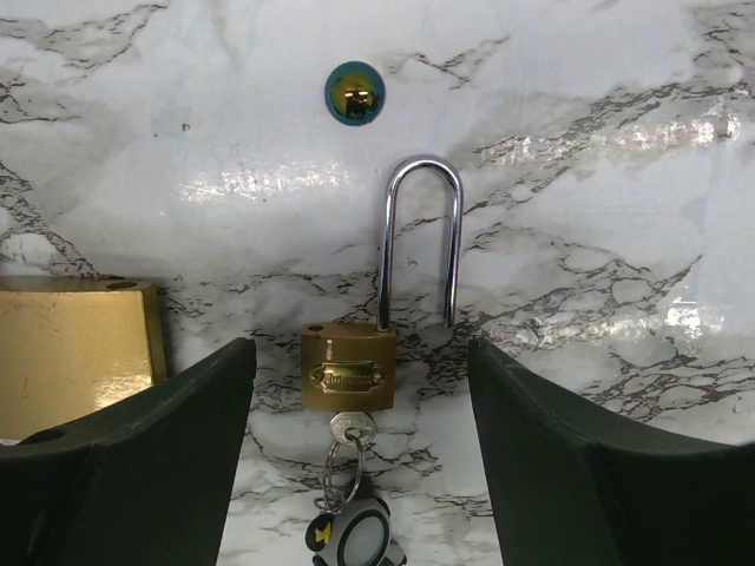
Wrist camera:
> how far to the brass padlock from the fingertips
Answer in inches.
0.3 inches, roughly.
